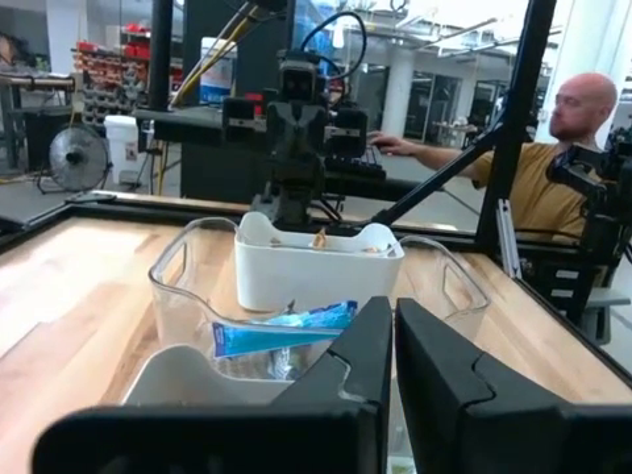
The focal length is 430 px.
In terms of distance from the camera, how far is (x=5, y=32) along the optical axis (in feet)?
11.615

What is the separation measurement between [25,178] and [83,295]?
308.0cm

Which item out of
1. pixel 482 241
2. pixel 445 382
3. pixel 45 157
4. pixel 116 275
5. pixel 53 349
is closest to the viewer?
pixel 445 382

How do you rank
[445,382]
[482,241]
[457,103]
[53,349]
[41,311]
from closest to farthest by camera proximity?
[445,382], [53,349], [41,311], [482,241], [457,103]

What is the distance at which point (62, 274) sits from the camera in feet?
1.552

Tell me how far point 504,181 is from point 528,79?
0.165 m

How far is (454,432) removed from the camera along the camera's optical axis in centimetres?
5.9

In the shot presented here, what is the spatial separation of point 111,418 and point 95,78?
4.117 metres

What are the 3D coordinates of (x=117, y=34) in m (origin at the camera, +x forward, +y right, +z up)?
(3.627, -1.608, 1.651)

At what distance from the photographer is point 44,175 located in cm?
306.6

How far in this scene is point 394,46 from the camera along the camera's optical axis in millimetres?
3901

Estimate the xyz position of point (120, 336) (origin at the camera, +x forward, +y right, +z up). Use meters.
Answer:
(0.388, -0.171, -0.087)

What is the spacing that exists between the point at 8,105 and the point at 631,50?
4.791 meters

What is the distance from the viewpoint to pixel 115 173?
336.2 cm

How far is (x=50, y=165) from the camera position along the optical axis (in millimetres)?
3383

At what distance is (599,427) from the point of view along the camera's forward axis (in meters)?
0.033

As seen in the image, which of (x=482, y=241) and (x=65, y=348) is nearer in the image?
(x=65, y=348)

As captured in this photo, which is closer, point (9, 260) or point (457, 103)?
point (9, 260)

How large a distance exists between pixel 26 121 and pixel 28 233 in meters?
3.447

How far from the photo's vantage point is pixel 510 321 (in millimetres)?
482

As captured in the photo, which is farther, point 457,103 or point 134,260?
point 457,103

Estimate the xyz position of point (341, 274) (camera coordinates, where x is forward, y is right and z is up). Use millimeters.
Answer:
(444, 28, -39)

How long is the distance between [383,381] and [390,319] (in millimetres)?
27
